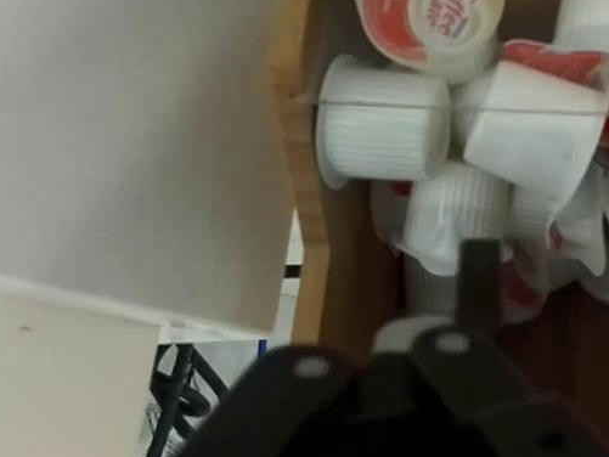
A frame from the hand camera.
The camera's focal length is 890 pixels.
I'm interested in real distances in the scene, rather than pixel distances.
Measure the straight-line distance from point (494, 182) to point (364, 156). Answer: 3.6 centimetres
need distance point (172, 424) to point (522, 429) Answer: 49.7 centimetres
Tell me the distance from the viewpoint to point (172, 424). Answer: 57.2 centimetres
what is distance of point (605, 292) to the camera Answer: 28.6 centimetres
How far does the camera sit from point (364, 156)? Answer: 21.4 centimetres
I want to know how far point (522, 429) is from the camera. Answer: 9.5 centimetres
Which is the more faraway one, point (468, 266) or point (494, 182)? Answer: point (494, 182)
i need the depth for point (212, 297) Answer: 24.3 centimetres
